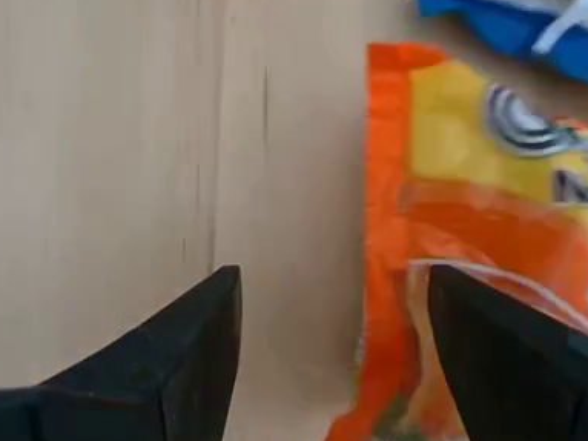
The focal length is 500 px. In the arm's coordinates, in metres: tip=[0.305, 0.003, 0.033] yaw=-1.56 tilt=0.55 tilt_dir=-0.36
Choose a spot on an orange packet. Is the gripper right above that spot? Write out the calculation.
Orange packet: at (544, 251)
Going straight down, the gripper lands at: (297, 281)
Offset right in the picture: about 0.047 m
Offset up in the picture: about 0.007 m
Picture right, in the arm's axes = (cos(yaw), sin(yaw)) = (cos(-1.56), sin(-1.56)) = (0.011, -1.000)
Picture up, in the arm's axes = (-sin(yaw), cos(yaw)) = (1.000, 0.011)
Move = offset right * picture right + offset up * picture up = 0.047 * (0.011, -1.000) + 0.007 * (1.000, 0.011) = (0.008, -0.047) m
Target = tip + move = (0.305, 0.003) + (0.008, -0.047) = (0.313, -0.044) m
Length of the move = sqrt(0.008^2 + (-0.047)^2) = 0.048 m
Lined up (within 0.02 m)? 0.048 >= 0.02, so no
